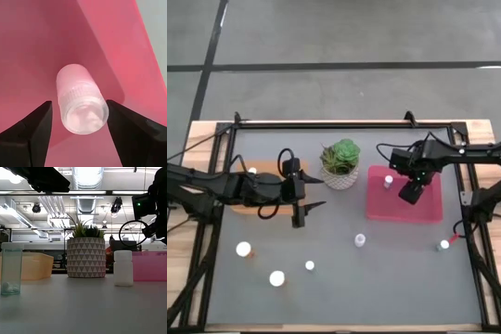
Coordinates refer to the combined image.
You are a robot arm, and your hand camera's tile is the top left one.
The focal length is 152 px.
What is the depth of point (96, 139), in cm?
17.0
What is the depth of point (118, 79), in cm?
16.5
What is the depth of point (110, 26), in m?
0.144
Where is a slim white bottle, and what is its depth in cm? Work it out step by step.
Pixel: (80, 99)
Edges: (59, 106), (100, 91)
Span in pixels = √((100 - 59)² + (106 - 91)²) = 44 px
True span ≈ 2.9 cm
Distance = focal length · true span / span in pixels = 152 · 2.9 / 44 = 10.0 cm
